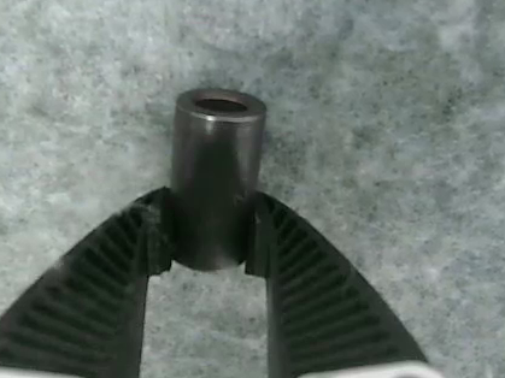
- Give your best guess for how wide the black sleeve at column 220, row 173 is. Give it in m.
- Maybe 0.018 m.
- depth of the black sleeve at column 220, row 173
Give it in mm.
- The depth is 108 mm.
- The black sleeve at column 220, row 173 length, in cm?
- 3.9 cm.
